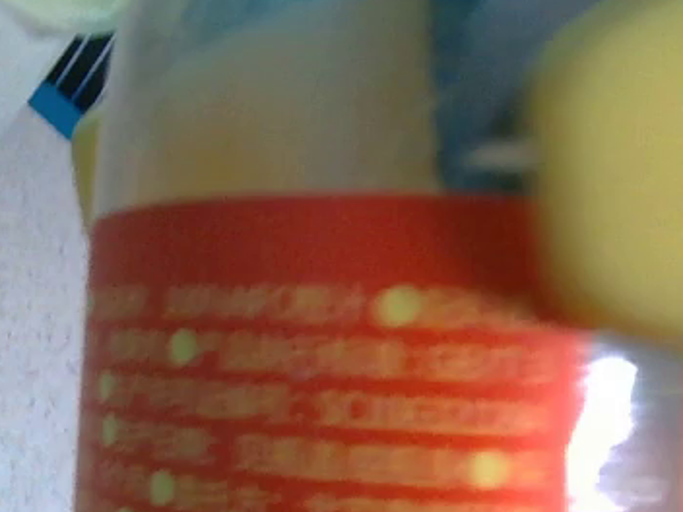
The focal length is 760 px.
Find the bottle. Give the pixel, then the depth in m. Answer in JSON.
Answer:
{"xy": [330, 491], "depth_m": 0.048}

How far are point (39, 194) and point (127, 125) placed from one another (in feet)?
1.796

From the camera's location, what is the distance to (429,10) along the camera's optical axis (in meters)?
0.051

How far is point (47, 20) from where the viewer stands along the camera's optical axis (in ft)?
1.097

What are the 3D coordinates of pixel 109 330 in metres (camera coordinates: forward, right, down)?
(0.061, -0.019, 0.006)

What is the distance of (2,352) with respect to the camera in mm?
444

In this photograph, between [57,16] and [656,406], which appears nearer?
[656,406]

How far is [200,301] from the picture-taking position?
54 millimetres

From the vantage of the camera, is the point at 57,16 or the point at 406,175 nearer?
the point at 406,175

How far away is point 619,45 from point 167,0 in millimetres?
37

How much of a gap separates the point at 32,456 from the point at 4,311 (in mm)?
104

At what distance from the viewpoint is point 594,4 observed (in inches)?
1.98

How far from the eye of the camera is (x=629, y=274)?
0.147 ft

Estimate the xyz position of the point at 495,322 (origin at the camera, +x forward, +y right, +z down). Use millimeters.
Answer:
(48, 10, 4)

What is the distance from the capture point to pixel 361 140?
0.050 meters

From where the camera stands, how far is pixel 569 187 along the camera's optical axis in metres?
0.045

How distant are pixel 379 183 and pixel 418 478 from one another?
0.019 metres

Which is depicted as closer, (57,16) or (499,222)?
(499,222)
